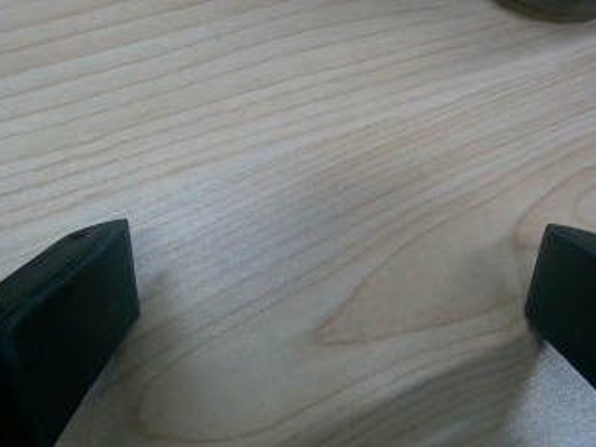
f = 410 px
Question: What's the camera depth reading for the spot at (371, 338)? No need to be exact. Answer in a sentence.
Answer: The depth is 9 centimetres.

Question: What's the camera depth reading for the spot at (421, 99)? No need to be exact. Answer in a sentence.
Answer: The depth is 12 centimetres.

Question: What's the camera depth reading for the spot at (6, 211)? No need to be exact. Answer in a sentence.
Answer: The depth is 11 centimetres.

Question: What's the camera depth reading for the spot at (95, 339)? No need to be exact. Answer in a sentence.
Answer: The depth is 7 centimetres.

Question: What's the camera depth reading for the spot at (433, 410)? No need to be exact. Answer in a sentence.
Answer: The depth is 9 centimetres.

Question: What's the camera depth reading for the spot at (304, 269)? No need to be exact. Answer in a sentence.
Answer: The depth is 10 centimetres.

